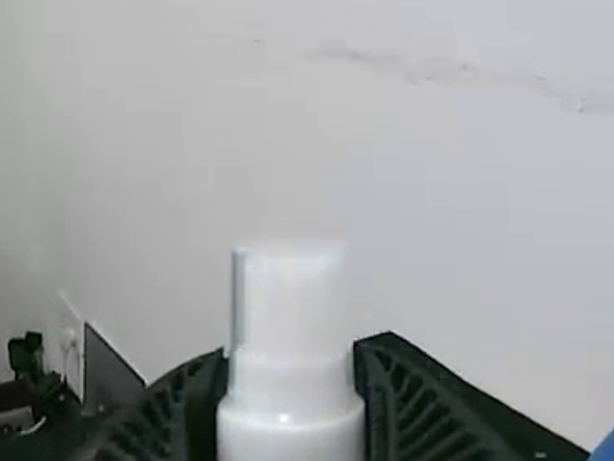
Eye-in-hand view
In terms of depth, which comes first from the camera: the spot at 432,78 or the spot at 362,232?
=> the spot at 432,78
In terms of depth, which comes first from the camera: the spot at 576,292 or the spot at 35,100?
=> the spot at 576,292
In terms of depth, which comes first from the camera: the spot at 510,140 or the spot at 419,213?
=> the spot at 510,140
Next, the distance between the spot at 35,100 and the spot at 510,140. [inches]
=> 45.0 inches
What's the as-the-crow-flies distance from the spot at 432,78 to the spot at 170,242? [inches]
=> 21.3 inches
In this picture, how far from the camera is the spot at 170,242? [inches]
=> 40.6 inches
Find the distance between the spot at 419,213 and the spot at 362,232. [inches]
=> 3.1 inches
